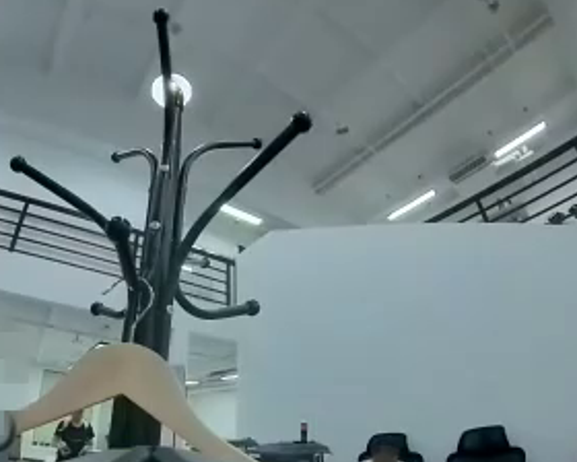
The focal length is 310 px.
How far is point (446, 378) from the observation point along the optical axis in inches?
88.64

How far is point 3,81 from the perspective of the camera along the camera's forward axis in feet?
10.102

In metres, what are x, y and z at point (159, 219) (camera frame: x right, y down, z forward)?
(-0.148, -0.017, 0.348)

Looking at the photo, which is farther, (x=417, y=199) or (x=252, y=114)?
(x=417, y=199)

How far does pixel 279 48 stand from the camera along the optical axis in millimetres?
4268

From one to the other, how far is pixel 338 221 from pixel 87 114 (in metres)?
5.165

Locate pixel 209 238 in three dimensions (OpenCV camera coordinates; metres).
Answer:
(-1.245, 0.094, 4.940)

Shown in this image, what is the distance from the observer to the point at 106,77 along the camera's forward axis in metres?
3.731

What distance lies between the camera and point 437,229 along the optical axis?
2889 mm

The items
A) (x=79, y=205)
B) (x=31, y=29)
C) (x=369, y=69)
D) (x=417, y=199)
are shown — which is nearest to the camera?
(x=79, y=205)

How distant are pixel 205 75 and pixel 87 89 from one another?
1684 mm

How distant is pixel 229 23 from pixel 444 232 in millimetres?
3469

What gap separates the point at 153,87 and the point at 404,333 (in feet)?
13.894

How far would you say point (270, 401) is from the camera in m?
2.931

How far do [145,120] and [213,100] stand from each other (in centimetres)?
106.6

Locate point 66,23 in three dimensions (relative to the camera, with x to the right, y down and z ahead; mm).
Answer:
(-2476, -2844, 3051)

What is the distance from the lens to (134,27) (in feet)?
11.295

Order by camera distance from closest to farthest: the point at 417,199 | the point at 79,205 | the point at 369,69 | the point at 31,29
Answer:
the point at 79,205 → the point at 31,29 → the point at 369,69 → the point at 417,199

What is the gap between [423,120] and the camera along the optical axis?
5.490 m

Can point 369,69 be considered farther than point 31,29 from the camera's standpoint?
Yes

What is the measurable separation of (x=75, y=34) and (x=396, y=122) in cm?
504.2

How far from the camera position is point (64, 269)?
9.956 feet
